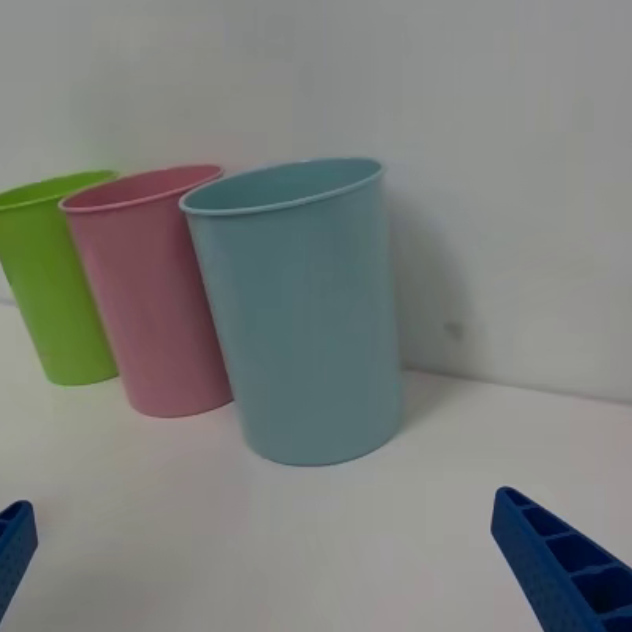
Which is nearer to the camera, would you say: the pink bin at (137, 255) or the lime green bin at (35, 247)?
The pink bin.
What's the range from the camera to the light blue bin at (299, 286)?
The light blue bin at (299, 286) sits about 44.0 cm away.
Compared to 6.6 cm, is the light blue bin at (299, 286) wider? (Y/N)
Y
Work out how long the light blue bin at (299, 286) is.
My estimate is 26.2 cm.
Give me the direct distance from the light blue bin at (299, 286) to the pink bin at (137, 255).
Looks like 17.9 cm.
